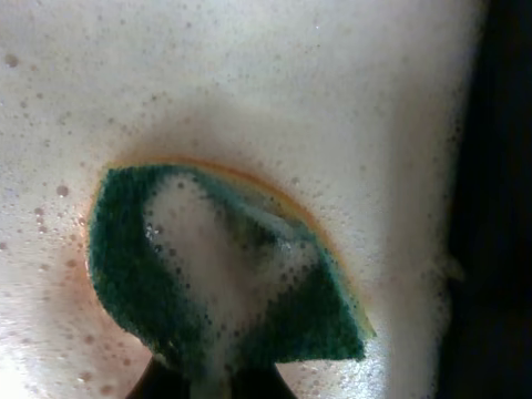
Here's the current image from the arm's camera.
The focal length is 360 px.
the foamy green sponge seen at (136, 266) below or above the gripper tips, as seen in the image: Above
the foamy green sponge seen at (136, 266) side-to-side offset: Left by 17 millimetres
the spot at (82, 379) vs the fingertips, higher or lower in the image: Lower
